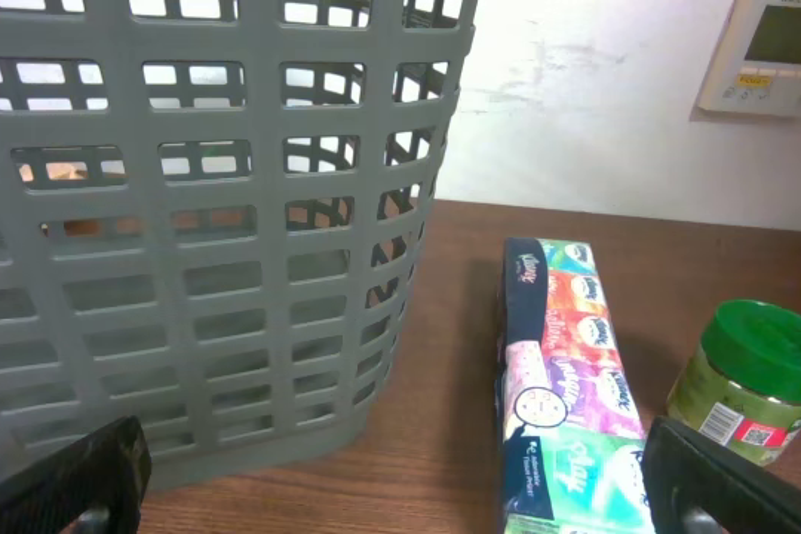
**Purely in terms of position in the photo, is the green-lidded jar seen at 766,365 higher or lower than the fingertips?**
The green-lidded jar seen at 766,365 is higher in the photo.

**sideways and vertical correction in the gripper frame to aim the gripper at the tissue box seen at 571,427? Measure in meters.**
It's 0.086 meters right and 0.102 meters down in the gripper's frame.

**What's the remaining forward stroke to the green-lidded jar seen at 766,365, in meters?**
Approximately 0.143 meters.

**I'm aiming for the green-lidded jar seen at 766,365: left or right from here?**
Right, that's it.

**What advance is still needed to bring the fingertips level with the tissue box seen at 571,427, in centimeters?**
About 11.3 centimeters.

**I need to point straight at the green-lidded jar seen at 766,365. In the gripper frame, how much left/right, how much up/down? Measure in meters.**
You'd move 0.199 meters right and 0.086 meters down.

